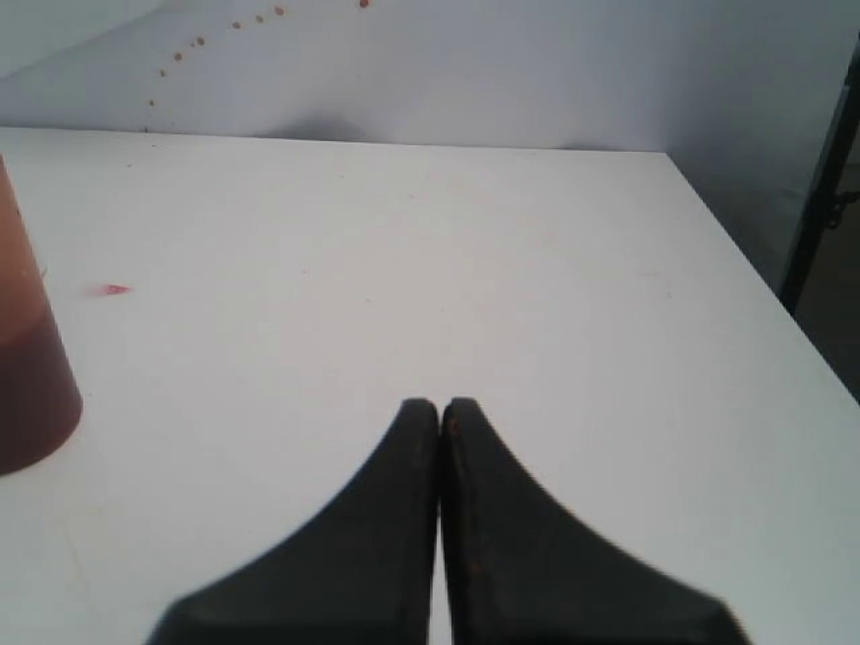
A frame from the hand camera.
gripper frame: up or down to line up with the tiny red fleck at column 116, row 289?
down
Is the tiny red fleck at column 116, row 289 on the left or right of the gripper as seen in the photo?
left
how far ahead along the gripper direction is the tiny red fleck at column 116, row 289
13.4 inches
